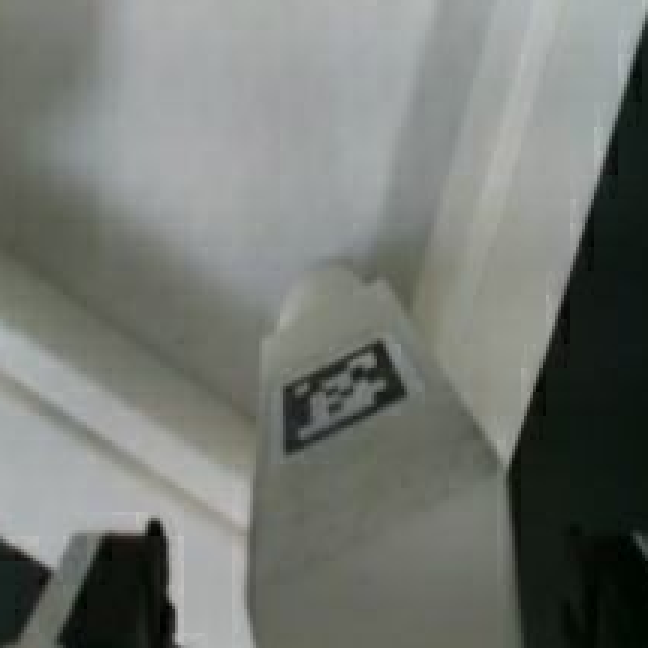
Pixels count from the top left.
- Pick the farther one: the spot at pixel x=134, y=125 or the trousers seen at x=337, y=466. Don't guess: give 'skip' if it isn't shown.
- skip
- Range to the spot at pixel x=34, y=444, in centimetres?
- Around 12 cm
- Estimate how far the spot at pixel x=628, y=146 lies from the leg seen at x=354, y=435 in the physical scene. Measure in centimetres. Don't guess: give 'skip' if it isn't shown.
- Around 12 cm
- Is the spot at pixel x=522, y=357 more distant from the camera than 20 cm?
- Nope
